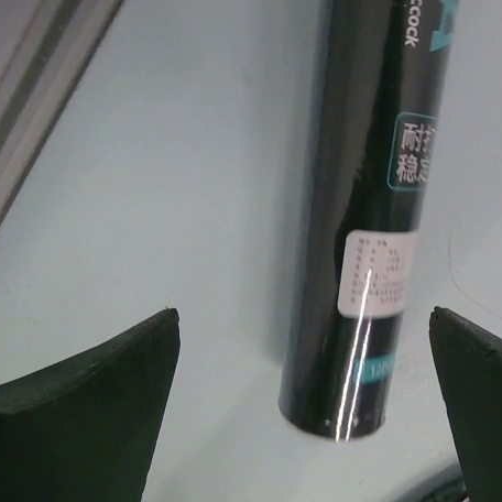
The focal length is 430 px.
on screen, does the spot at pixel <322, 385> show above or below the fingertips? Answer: below
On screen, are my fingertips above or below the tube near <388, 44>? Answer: below
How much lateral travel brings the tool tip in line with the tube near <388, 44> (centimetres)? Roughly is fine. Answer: right 3 centimetres
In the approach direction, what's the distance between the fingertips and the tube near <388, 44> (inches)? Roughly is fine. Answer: roughly 4 inches
